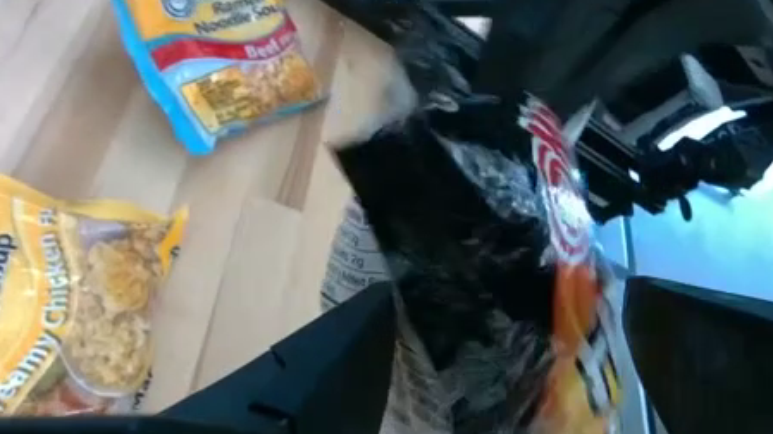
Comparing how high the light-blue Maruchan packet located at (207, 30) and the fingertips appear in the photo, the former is higher.
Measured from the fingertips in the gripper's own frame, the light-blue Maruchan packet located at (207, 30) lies 175 mm left, 42 mm up and 285 mm forward.
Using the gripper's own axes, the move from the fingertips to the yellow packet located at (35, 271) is 212 mm left, 62 mm down and 140 mm forward.
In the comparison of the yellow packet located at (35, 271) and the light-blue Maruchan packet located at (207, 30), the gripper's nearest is the yellow packet.
